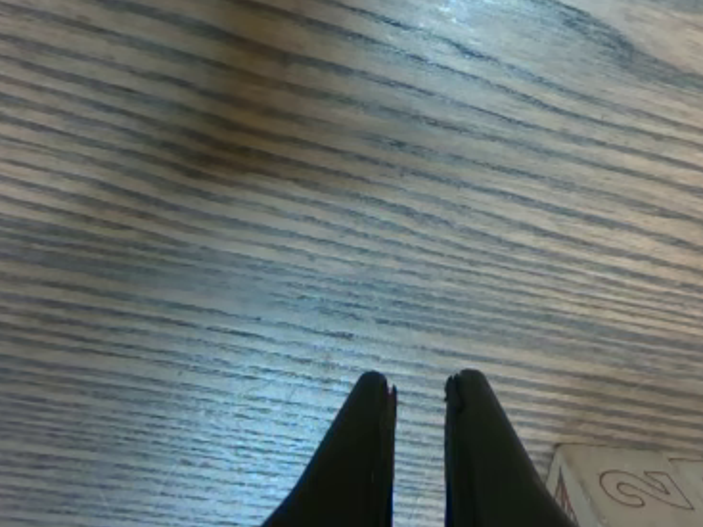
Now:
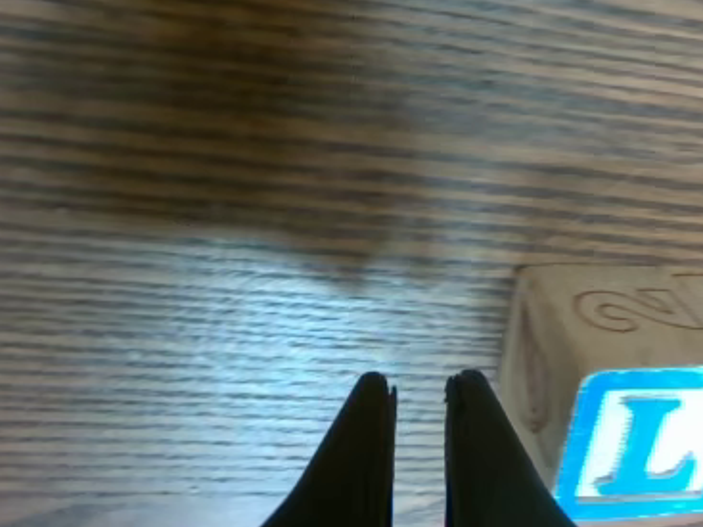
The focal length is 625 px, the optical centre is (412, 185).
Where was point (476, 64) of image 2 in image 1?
[541, 303]
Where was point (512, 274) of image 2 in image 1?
[551, 450]
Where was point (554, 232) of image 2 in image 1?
[584, 421]
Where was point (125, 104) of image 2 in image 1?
[306, 314]
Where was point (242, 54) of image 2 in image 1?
[389, 288]
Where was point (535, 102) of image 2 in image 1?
[578, 330]
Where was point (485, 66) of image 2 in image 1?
[547, 305]
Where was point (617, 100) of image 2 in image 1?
[635, 333]
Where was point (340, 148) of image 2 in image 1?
[442, 352]
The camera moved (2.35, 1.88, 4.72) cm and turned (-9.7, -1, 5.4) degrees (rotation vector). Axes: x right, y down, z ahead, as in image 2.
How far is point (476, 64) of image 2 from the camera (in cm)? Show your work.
In image 1: (541, 303)
Lens distortion: small
With the camera's turn undone = (541, 303) rotated by (9.7, 1, -5.4) degrees = (556, 183)
Disparity in y = 183 - 64 = 119 px
Pixels from centre = 183 - 185 = -2 px
Depth = (focal length · move down - pixels from centre · move ahead) / disparity = (625 · 1.88 - (-2) · 4.72) / 119 = (1175 - (-9.44)) / 119 = 1184.44 / 119 = 10.0 cm
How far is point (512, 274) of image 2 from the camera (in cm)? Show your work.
In image 1: (551, 450)
Lens distortion: small
With the camera's turn undone = (551, 450) rotated by (9.7, 1, -5.4) degrees = (573, 320)
Disparity in x = 573 - 512 = 61 px
Pixels from centre = 573 - 412 = 161 px
Depth = (focal length · move right - pixels from centre · move ahead) / disparity = (625 · 2.35 - 161 · 4.72) / 61 = (1468.75 - 759.92) / 61 = 708.83 / 61 = 11.6 cm
